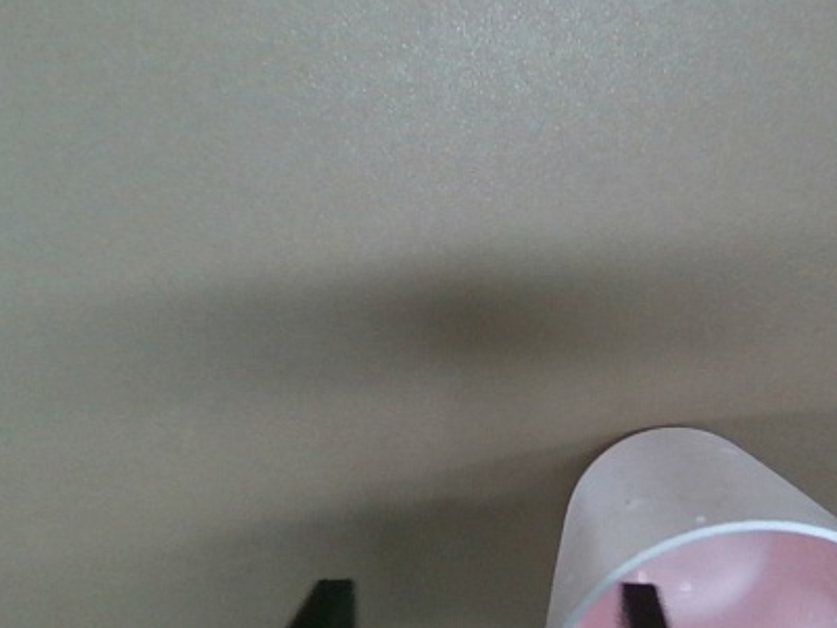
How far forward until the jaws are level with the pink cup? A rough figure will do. About 4 centimetres.
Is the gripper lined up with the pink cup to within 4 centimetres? No.
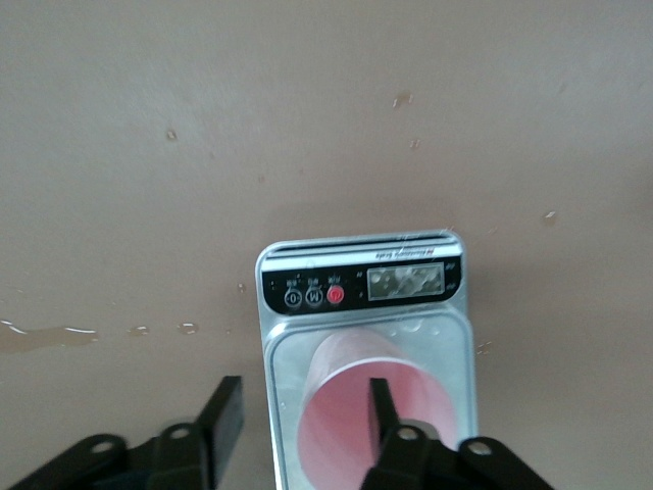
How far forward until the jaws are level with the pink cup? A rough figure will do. About 5 centimetres.
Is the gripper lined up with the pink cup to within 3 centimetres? No.
